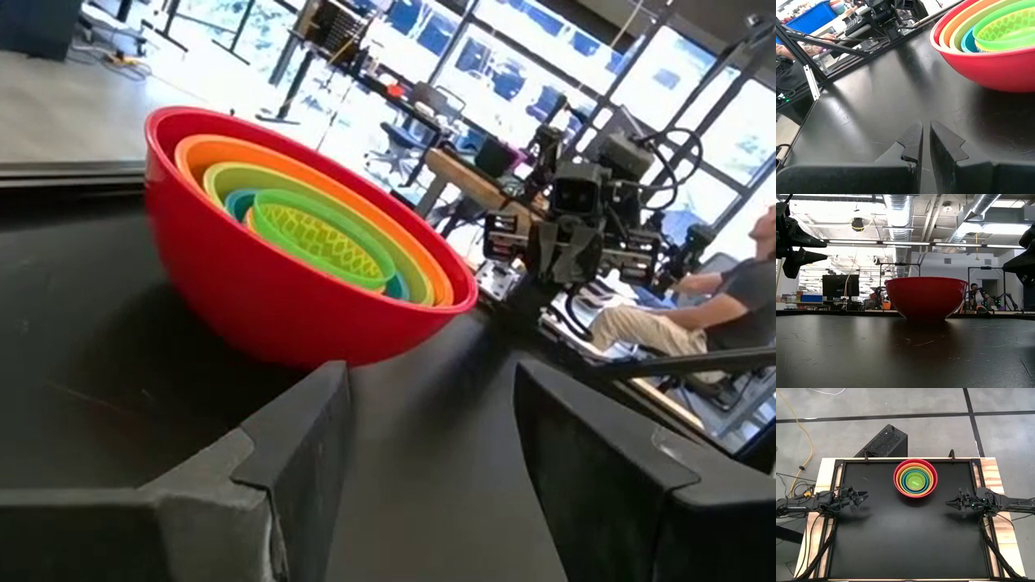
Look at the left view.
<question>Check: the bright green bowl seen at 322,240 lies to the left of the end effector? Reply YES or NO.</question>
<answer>YES</answer>
